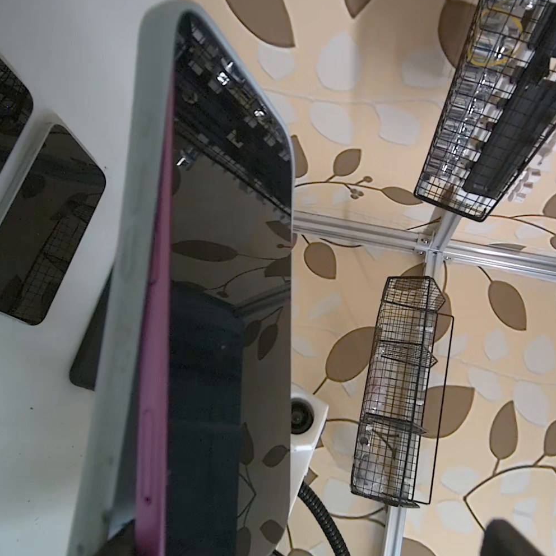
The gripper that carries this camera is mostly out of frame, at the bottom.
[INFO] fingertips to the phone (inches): 2.2
